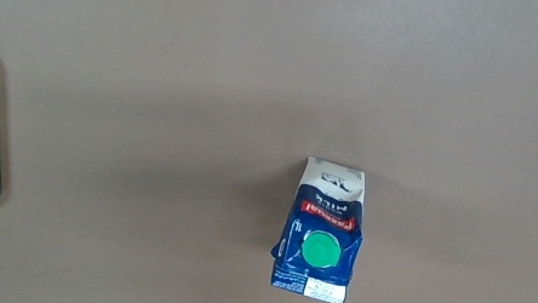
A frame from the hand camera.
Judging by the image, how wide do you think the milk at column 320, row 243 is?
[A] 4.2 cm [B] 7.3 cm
[B] 7.3 cm

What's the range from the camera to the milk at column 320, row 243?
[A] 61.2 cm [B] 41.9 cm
[B] 41.9 cm

